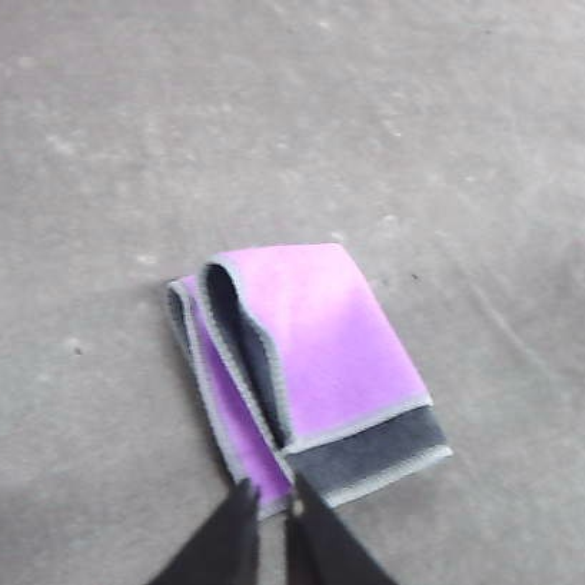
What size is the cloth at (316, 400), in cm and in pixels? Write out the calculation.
Physical size: about 13.8 cm
Edges: (257, 248), (354, 497)
Size in pixels = sqrt((354 - 257)^2 + (497 - 248)^2) = 267 px
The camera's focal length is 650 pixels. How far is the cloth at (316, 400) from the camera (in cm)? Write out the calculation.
Depth = focal length * physical size / size in pixels = 650 * 13.8 / 267 = 33.6 cm
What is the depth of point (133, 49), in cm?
44.8
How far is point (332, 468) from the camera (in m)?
0.313
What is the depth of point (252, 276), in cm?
33.5
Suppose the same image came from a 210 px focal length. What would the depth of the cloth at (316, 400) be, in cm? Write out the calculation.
Depth = focal length * physical size / size in pixels = 210 * 13.8 / 267 = 10.9 cm
